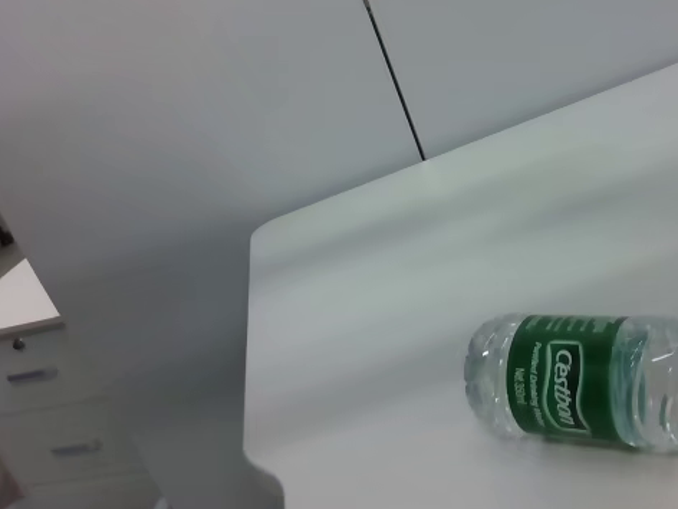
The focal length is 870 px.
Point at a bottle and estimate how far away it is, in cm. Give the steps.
Position in the image: (644, 383)
Endpoints: (657, 450), (665, 318)
Apparent span = sqrt((665 - 657)^2 + (450 - 318)^2) = 132 px
Physical span ≈ 6.0 cm
Depth = focal length * physical span / apparent span = 870 * 6.0 / 132 = 39.5 cm
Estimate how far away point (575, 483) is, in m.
0.41
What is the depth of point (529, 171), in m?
0.79
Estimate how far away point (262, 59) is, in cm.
85.1
